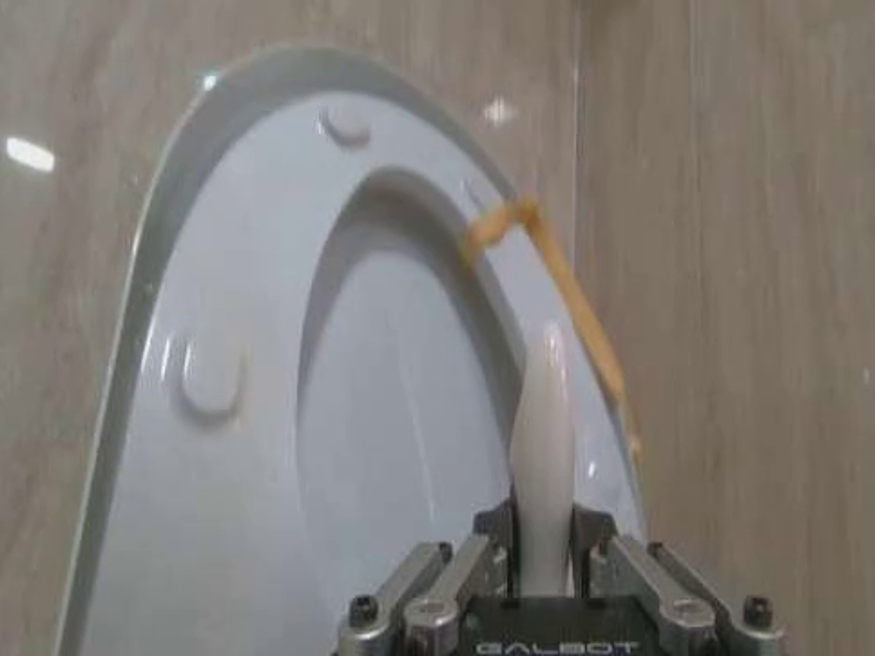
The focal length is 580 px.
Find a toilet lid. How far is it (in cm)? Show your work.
Location: (316, 381)
Edge pixels: (107, 394), (634, 496)
Size in pixels = √((634 - 107)² + (496 - 394)²) = 537 px
True size ≈ 36.4 cm
Depth = focal length · true size / size in pixels = 580 · 36.4 / 537 = 39.3 cm
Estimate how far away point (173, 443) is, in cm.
27.9
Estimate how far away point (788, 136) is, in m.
0.78
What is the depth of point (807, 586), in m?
0.66
